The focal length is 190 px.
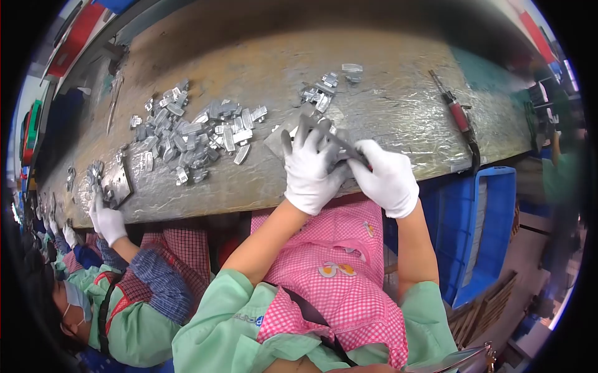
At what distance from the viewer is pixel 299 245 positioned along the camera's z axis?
414 millimetres

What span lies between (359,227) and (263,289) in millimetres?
271

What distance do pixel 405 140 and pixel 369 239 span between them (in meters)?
0.238

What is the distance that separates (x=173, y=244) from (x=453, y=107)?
0.958 metres

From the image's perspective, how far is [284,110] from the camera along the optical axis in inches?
15.00

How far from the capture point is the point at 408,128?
0.374 meters

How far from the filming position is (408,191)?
0.779ft

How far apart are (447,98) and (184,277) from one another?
942 millimetres

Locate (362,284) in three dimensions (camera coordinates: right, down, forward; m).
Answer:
(0.095, 0.160, 0.255)

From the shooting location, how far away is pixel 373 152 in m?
0.232

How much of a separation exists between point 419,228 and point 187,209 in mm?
474

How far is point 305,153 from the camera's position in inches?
11.22

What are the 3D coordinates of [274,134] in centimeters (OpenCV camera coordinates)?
(-5.1, -9.0, 36.3)

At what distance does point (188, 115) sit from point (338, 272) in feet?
1.522

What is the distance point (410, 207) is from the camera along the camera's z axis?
0.238 metres

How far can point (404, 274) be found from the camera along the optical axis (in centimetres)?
29.3

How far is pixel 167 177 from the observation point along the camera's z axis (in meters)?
0.387

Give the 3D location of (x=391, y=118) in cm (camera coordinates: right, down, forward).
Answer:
(20.1, -14.0, 37.4)
